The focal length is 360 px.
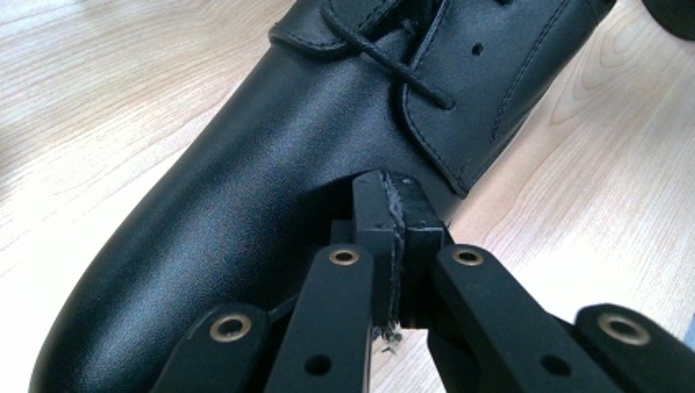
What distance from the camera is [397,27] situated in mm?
104

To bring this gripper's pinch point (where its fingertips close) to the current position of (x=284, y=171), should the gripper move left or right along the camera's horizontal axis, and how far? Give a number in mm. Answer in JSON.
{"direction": "left", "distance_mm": 27}

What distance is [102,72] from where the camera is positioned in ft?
0.53

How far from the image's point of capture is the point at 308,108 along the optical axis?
101 mm

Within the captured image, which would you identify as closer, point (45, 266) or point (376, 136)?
point (376, 136)

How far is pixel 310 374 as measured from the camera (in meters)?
0.05

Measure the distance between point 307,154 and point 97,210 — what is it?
0.10 metres

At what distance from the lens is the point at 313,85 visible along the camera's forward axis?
0.333ft

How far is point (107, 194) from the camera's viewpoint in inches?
5.75

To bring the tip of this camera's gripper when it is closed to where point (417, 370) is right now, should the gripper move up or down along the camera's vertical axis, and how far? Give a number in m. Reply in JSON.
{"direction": "down", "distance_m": 0.068}

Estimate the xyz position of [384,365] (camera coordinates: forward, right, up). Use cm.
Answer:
(15.0, 1.5, -7.2)

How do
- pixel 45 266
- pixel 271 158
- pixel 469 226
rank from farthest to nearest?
pixel 469 226
pixel 45 266
pixel 271 158

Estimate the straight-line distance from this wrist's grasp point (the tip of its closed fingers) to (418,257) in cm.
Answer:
3.3

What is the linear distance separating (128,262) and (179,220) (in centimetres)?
1.6

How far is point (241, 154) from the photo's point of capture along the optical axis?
0.10m

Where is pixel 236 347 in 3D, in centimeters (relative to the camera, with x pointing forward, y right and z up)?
(5.5, -1.7, -2.4)

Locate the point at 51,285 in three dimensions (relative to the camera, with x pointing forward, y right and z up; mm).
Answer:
(131, -110, -33)

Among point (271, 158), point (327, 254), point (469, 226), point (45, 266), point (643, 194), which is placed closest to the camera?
point (327, 254)

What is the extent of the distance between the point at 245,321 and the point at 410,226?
0.133ft

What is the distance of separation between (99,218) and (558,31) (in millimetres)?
186

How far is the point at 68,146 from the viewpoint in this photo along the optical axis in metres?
0.15

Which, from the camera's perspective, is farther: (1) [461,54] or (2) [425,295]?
(1) [461,54]

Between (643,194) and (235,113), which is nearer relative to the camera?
(235,113)

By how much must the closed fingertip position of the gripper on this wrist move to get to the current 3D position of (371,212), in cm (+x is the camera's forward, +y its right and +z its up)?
(-2.7, -0.4, 0.4)

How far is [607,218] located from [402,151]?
0.535 feet

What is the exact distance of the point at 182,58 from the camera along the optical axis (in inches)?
6.82

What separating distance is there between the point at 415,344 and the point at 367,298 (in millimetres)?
108
